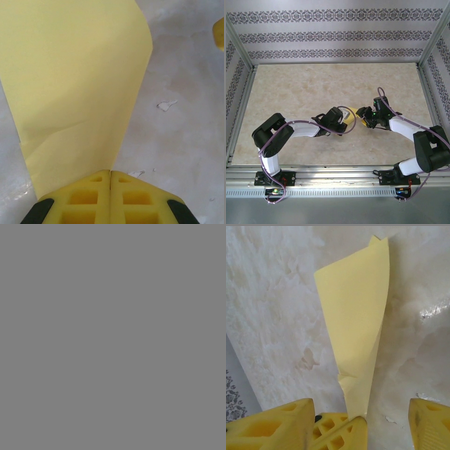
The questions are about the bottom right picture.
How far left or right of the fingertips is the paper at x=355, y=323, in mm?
4mm left
